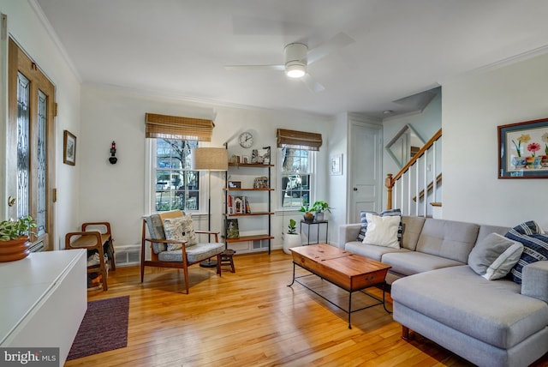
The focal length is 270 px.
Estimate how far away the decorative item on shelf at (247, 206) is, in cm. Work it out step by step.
Edges: (246, 196), (247, 213)
Physical span: about 28.6 cm
Span in the image = sqrt((247 - 246)^2 + (213 - 196)^2) = 17 px
Depth = focal length * physical span / span in the image = 270 * 28.6 / 17 = 454.2 cm
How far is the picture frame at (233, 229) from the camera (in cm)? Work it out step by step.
Edges: (231, 218), (233, 238)
Physical span: about 32.4 cm
Span in the image = sqrt((233 - 231)^2 + (238 - 218)^2) = 20 px
Depth = focal length * physical span / span in the image = 270 * 32.4 / 20 = 437.4 cm
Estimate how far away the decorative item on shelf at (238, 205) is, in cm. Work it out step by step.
Edges: (238, 196), (239, 213)
Physical span: about 28.5 cm
Span in the image = sqrt((239 - 238)^2 + (213 - 196)^2) = 17 px
Depth = focal length * physical span / span in the image = 270 * 28.5 / 17 = 452.6 cm
